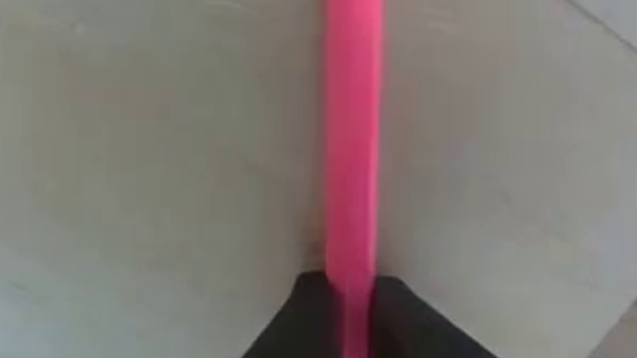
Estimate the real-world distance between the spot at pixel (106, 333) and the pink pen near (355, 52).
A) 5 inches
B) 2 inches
B

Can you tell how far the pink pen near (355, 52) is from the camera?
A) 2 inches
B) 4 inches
B

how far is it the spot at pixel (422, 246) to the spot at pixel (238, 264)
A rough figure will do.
1 inch

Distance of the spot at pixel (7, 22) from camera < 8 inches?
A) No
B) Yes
B

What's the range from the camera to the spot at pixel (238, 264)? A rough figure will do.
4 inches

